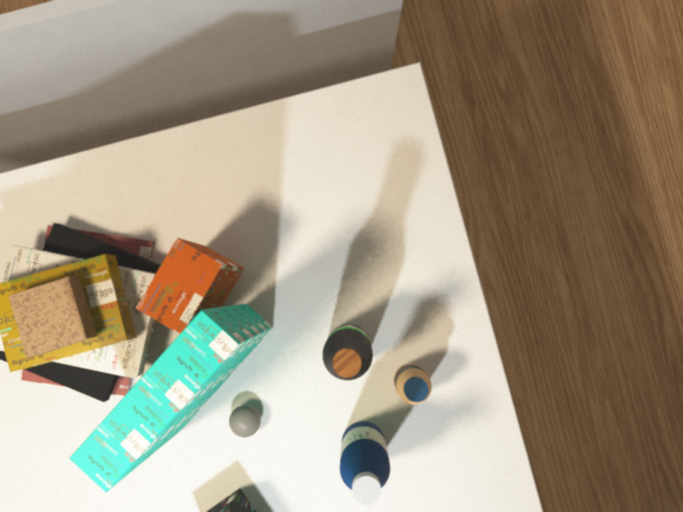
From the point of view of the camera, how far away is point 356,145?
0.998 m

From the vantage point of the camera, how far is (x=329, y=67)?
4.259 ft

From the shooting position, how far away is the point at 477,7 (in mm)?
1861

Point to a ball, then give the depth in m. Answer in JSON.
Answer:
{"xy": [244, 421], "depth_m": 0.941}

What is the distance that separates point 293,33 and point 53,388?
62.0 cm

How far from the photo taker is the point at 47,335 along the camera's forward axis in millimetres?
856

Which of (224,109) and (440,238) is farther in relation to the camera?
(224,109)

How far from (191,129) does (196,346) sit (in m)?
0.413

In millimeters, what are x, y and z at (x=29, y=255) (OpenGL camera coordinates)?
(-406, 1, -937)

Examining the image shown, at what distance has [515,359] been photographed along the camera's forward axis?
1819 mm

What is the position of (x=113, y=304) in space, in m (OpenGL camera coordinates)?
(-0.282, -0.060, -0.892)

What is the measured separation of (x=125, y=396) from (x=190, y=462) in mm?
325

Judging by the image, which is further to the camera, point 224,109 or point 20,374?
point 224,109

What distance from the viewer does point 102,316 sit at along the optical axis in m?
0.892

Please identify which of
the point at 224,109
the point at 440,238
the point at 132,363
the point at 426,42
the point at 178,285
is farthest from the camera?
the point at 426,42

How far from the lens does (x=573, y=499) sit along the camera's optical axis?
180.1 cm

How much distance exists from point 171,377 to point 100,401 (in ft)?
1.148

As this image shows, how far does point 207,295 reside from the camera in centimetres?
84.4
